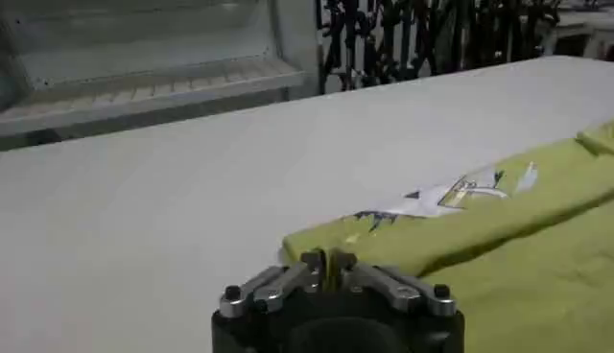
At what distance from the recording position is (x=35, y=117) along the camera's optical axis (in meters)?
0.842

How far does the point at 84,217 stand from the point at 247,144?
0.207m

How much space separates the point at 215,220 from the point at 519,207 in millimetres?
275

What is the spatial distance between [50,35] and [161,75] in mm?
364

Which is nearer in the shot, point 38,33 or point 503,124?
point 503,124

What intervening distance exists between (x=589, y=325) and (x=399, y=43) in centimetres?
129.2

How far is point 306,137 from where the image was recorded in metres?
0.447

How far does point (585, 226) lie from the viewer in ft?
0.849

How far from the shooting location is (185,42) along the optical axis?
1203mm

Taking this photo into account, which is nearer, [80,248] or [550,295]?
[550,295]

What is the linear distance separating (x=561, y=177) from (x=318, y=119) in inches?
12.60

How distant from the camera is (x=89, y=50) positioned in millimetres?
1108

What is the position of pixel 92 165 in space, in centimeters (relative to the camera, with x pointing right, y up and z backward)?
(-28.6, 2.0, -41.8)

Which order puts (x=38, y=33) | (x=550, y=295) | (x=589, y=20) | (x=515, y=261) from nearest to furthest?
(x=550, y=295) → (x=515, y=261) → (x=38, y=33) → (x=589, y=20)

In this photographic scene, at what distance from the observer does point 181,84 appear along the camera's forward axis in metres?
1.022

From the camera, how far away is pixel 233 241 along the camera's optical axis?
272 millimetres

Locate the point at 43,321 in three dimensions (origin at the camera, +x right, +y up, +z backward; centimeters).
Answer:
(-18.0, -9.6, -21.4)

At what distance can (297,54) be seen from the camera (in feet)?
4.158

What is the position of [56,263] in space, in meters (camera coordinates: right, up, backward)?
(-0.211, -0.069, -0.263)

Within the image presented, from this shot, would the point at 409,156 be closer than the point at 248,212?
No

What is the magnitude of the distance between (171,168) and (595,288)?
1.367ft

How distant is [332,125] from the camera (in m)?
0.482

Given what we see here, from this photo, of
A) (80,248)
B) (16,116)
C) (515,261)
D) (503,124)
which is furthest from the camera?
(16,116)
